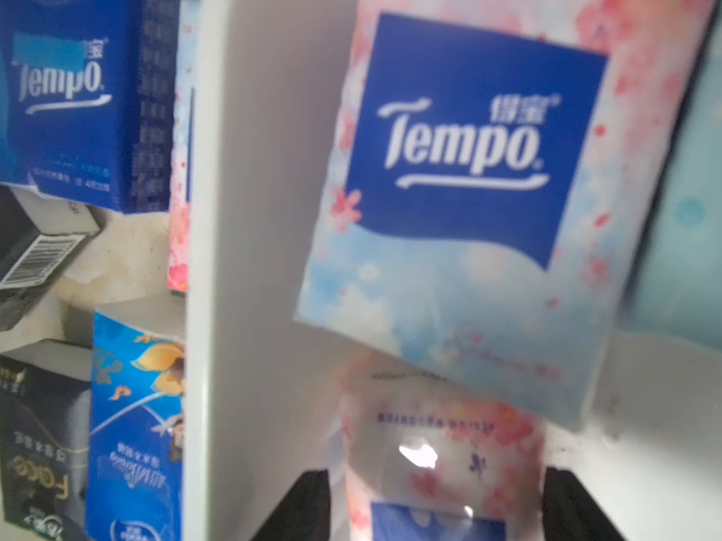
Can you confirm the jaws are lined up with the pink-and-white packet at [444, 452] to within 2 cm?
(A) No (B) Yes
(B) Yes
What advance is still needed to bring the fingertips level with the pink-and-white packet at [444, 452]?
0.6 cm
